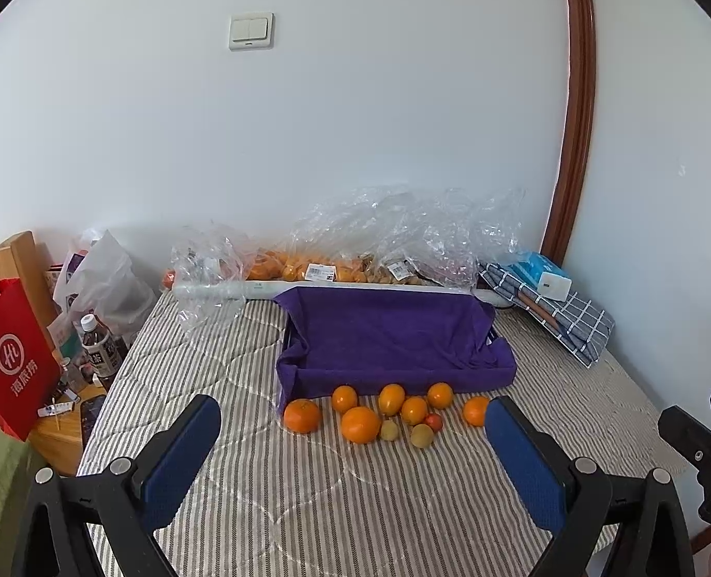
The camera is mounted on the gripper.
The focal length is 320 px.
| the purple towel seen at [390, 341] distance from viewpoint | 477 millimeters |
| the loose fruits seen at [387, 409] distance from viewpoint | 353 millimeters |
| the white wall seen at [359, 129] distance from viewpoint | 594 millimeters |
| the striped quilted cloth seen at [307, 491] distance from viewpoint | 265 millimeters |
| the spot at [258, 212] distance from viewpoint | 640 millimeters |
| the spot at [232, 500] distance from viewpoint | 242 millimeters |
